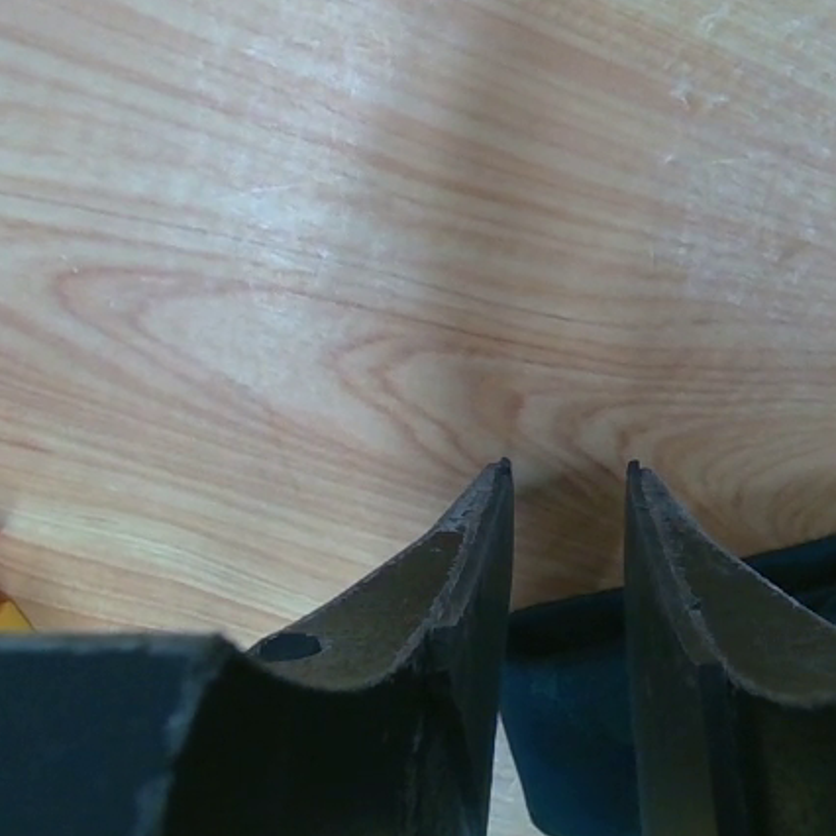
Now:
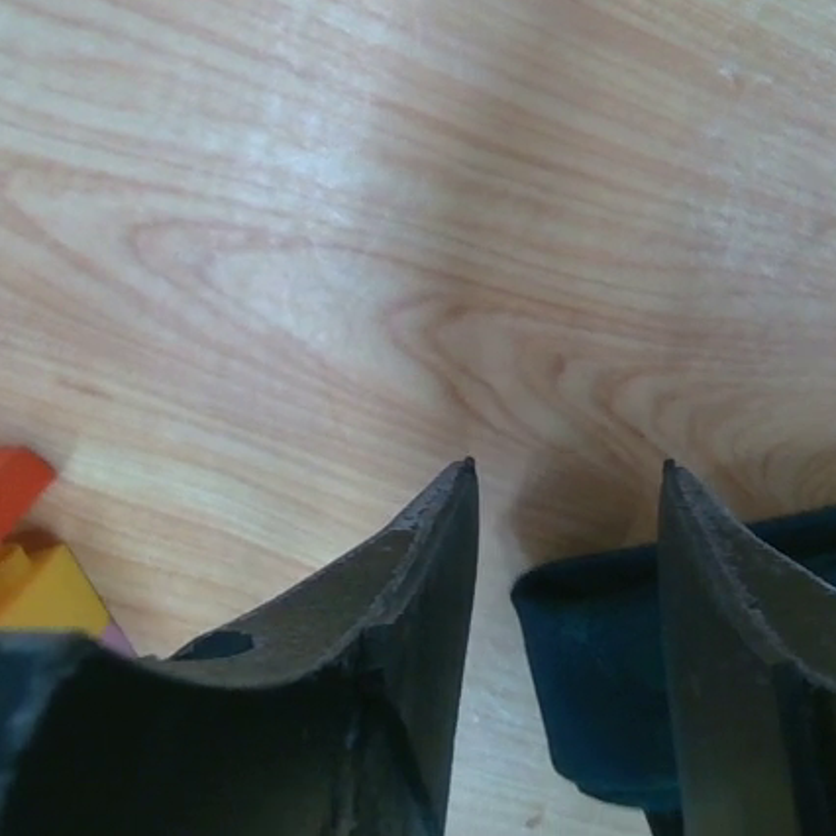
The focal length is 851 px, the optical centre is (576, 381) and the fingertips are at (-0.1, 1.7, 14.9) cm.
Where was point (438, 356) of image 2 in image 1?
[390, 397]
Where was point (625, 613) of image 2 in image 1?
[594, 666]
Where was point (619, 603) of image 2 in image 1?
[588, 657]
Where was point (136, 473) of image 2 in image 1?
[81, 527]
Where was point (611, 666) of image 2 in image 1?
[583, 721]
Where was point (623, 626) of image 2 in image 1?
[593, 680]
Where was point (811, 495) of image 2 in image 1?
[788, 523]
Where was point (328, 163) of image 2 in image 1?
[261, 203]
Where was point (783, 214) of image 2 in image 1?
[747, 239]
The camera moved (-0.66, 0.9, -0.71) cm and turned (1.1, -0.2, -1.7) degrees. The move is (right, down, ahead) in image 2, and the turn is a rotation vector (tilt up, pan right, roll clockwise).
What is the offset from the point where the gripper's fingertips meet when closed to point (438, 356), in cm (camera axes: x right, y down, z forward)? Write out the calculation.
Same point in image 1: (390, 397)
Lens distortion: small
Without the rotation = (390, 397) rotated by (-1.1, 0.2, 1.7) degrees = (392, 408)
Disparity in y = 408 - 356 = 52 px
Pixels from centre = 408 - 381 = 27 px
Depth = (focal length * move down - pixels from centre * move ahead) / disparity = (851 * 0.9 - 27 * (-0.71)) / 52 = (765.9 - (-19.17)) / 52 = 785.07 / 52 = 15.1 cm
Right of the camera = (x - centre x) * depth / focal length = (438 - 576) * 15.1 / 851 = -2.4 cm
Down from the camera = (y - centre y) * depth / focal length = (356 - 381) * 15.1 / 851 = -0.4 cm
Offset = (right, down, depth) - fingertips = (-2.4, -0.4, 15.1) - (-0.1, 1.7, 14.9) = (-2.3, -2.1, 0.2) cm
Is that point where the fingertips would close? no
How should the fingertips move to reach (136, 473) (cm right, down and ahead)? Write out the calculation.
Same point in image 1: (81, 527)
Lens distortion: small
Without the rotation = (81, 527) rotated by (-1.1, 0.2, 1.7) degrees = (79, 529)
Disparity in x = 79 - 136 = -57 px
Pixels from centre = 79 - 576 = -497 px
Depth = (focal length * move right - pixels from centre * move ahead) / disparity = (851 * (-0.66) - (-497) * (-0.71)) / (-57) = (-561.66 - 352.87) / (-57) = -914.53 / (-57) = 16.0 cm
Right of the camera = (x - centre x) * depth / focal length = (136 - 576) * 16.0 / 851 = -8.3 cm
Down from the camera = (y - centre y) * depth / focal length = (473 - 381) * 16.0 / 851 = 1.7 cm
Offset = (right, down, depth) - fingertips = (-8.3, 1.7, 16.0) - (-0.1, 1.7, 14.9) = (-8.2, 0.0, 1.1) cm
Is that point where the fingertips would close? no
